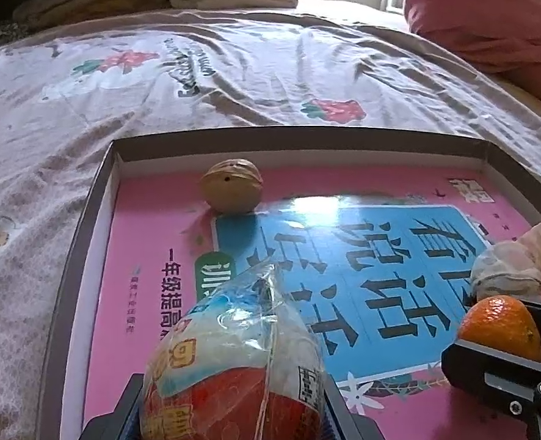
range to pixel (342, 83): 428 mm
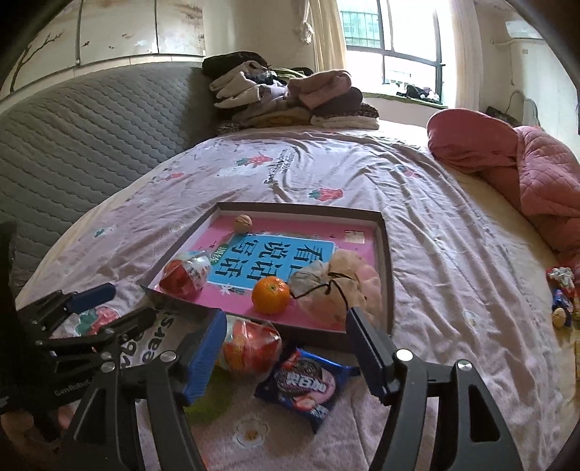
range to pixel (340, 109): 1004 mm
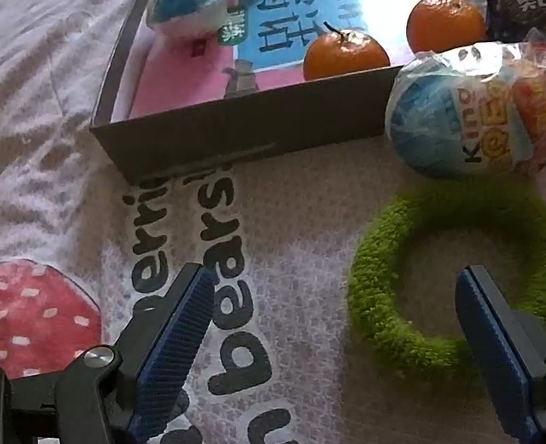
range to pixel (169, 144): 182 mm
